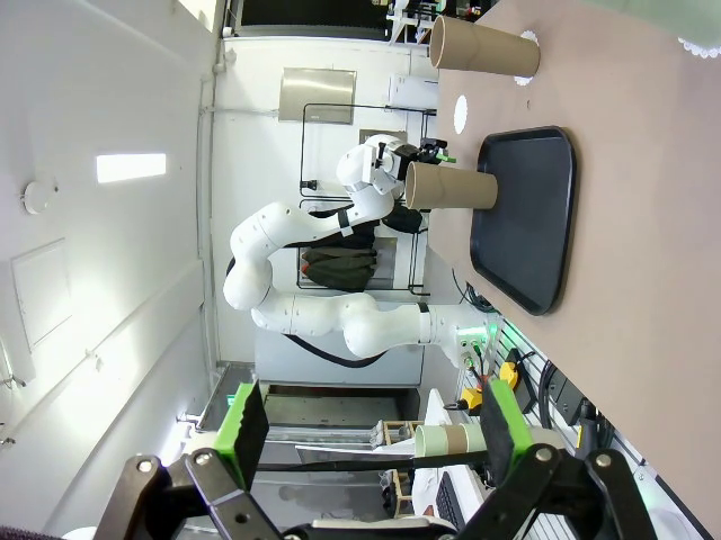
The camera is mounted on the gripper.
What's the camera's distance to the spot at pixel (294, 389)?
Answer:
About 5.65 meters.
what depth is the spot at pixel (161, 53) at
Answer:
About 2.68 meters.
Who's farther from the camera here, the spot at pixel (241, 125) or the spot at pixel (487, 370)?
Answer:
The spot at pixel (241, 125).
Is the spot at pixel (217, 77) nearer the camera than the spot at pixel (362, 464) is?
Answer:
No.
